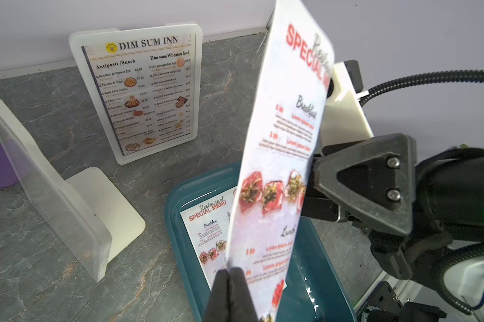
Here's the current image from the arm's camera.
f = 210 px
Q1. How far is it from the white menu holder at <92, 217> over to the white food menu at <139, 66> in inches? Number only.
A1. 8.0

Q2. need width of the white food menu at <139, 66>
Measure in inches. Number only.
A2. 6.5

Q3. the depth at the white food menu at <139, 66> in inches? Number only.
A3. 11.4

